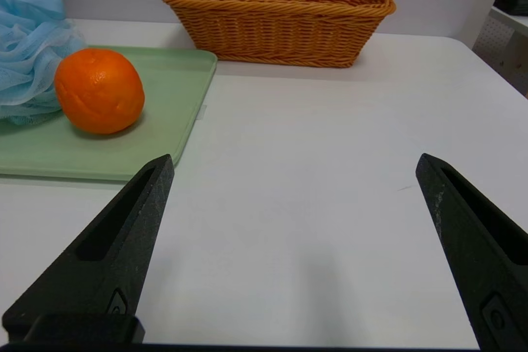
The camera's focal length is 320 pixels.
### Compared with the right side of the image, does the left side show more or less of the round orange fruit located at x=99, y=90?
More

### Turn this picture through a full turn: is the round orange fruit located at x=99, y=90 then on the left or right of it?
Left

